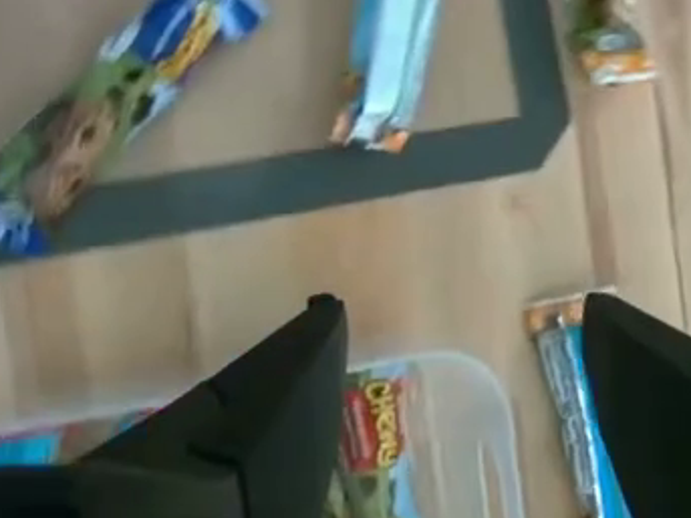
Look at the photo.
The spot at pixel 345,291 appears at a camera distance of twenty-nine centimetres.
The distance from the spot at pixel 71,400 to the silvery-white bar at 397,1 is twenty-one centimetres.
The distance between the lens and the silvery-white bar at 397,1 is twenty-six centimetres.
